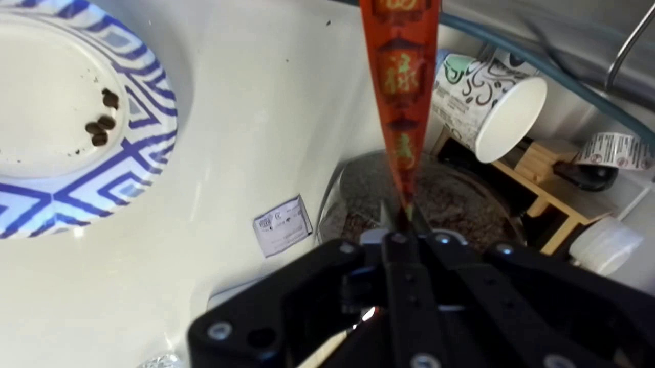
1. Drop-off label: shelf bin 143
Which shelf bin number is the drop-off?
Bin 143
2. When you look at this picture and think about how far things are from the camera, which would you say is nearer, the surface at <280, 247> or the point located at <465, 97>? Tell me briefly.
That's the point located at <465, 97>.
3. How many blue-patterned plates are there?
One
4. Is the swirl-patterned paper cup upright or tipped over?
Tipped over
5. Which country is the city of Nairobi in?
Nairobi is in Kenya.
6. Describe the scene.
A black gripper reaches over a white surface, with a red strip bearing gold characters at its tip. A blue-patterned plate with a few dark beans is on the left, and a clear container of brown contents is behind the gripper. Cups and a wooden holder are on the right.
